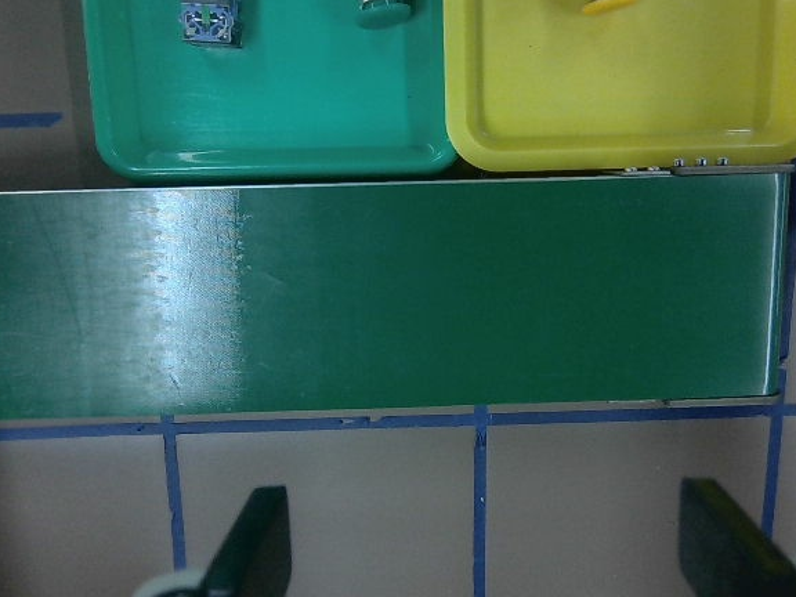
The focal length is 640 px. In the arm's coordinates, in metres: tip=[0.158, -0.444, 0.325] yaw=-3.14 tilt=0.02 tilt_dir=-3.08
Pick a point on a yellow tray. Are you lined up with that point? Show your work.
Yellow tray: at (711, 71)
Where the gripper would land: (443, 310)
Gap right in the picture ≈ 0.198 m
Gap up in the picture ≈ 0.160 m
Picture right, in the arm's axes = (cos(yaw), sin(yaw)) = (cos(-3.14), sin(-3.14)) = (-1.000, -0.002)
Picture up, in the arm's axes = (-sin(yaw), cos(yaw)) = (0.002, -1.000)
Move = gap right × picture right + gap up × picture up = 0.198 × (-1.000, -0.002) + 0.160 × (0.002, -1.000) = (-0.198, -0.160) m
Target = tip + move = (0.158, -0.444) + (-0.198, -0.160) = (-0.040, -0.604) m
Distance to move = √((-0.198)² + (-0.160)²) = 0.255 m
Lined up (within 0.02 m)? 0.255 ≥ 0.02, so no
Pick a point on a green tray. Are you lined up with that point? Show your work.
Green tray: at (324, 96)
Where the gripper would land: (443, 310)
Gap right in the picture ≈ -0.081 m
Gap up in the picture ≈ 0.147 m
Picture right, in the arm's axes = (cos(yaw), sin(yaw)) = (cos(-3.14), sin(-3.14)) = (-1.000, -0.002)
Picture up, in the arm's axes = (-sin(yaw), cos(yaw)) = (0.002, -1.000)
Move = gap right × picture right + gap up × picture up = -0.081 × (-1.000, -0.002) + 0.147 × (0.002, -1.000) = (0.081, -0.147) m
Target = tip + move = (0.158, -0.444) + (0.081, -0.147) = (0.239, -0.591) m
Distance to move = √(0.081² + (-0.147)²) = 0.168 m
Lined up (within 0.02 m)? 0.168 ≥ 0.02, so no
